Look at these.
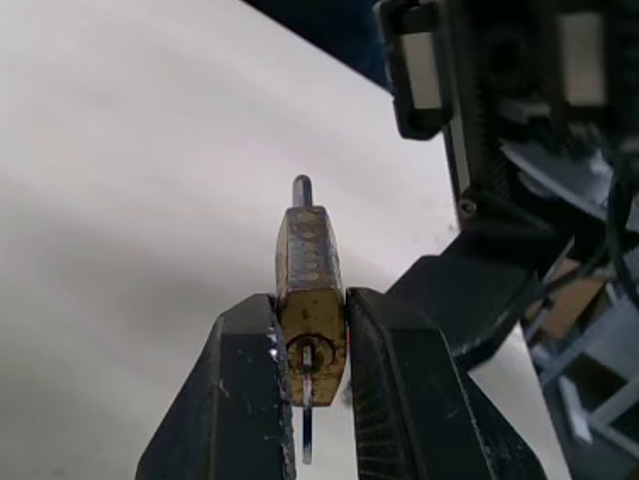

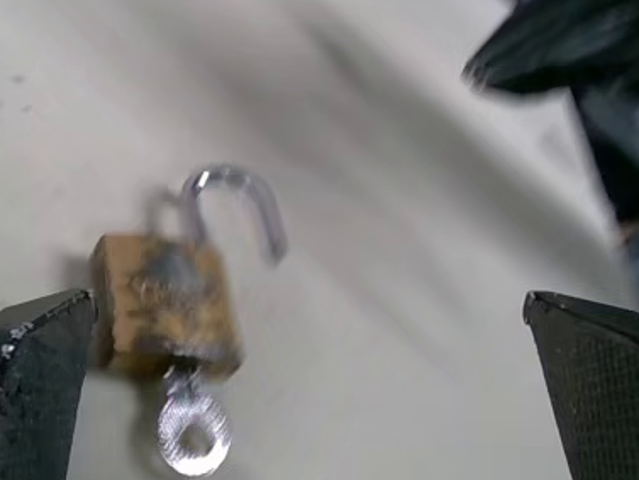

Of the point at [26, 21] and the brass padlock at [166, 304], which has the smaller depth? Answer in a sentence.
The closer one is the brass padlock at [166, 304].
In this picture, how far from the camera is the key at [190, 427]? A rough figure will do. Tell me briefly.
Looks like 11 cm.
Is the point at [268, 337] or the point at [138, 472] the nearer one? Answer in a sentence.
The closer one is the point at [138, 472].
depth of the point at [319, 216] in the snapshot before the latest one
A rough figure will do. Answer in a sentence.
It's roughly 12 cm from the lens.
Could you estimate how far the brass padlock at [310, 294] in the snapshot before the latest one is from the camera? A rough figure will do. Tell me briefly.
Approximately 10 cm.
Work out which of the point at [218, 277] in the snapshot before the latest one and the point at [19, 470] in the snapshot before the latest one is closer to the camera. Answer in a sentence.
I'd say the point at [19, 470] in the snapshot before the latest one.
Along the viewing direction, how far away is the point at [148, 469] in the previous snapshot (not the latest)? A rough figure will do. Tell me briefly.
About 6 cm from the camera.
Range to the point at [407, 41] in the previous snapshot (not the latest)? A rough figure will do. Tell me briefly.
17 cm.
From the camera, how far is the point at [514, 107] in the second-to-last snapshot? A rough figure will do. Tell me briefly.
Roughly 16 cm.
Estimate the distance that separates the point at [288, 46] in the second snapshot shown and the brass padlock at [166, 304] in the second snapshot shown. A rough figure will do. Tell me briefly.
Around 12 cm, point to point.
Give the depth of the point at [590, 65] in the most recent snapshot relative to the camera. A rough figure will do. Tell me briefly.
Roughly 18 cm.
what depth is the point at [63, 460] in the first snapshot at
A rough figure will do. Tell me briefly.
Roughly 16 cm from the viewpoint.
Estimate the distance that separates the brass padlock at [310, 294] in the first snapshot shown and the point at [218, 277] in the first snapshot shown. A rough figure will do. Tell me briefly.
~17 cm
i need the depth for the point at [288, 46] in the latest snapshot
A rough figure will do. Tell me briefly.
Looks like 21 cm.
